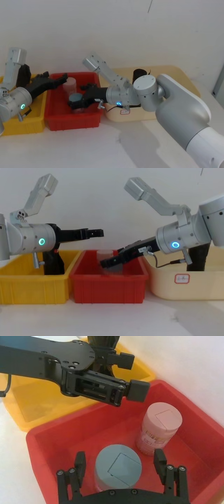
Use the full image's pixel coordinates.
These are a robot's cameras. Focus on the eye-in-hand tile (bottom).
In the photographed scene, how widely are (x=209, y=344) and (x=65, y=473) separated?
0.246 m

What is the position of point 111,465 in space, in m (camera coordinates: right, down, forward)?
(0.000, 0.047, 0.169)

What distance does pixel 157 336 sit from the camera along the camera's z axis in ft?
0.930

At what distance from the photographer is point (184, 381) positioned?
0.276 metres

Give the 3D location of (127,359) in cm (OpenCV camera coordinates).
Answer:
(2.0, -7.5, 20.1)

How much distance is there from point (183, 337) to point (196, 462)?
0.201 meters

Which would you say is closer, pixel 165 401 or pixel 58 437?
pixel 58 437

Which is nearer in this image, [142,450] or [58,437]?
[58,437]

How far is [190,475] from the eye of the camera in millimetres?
253

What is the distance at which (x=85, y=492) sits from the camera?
0.227 m

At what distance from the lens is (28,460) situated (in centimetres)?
24.9

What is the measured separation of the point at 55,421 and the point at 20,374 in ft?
0.250

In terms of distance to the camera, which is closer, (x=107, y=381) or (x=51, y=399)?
(x=107, y=381)

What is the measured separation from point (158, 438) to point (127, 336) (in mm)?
236

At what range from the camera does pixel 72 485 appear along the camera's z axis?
13.5 cm

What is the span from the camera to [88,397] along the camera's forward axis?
142 millimetres

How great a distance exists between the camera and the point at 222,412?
9.62 inches
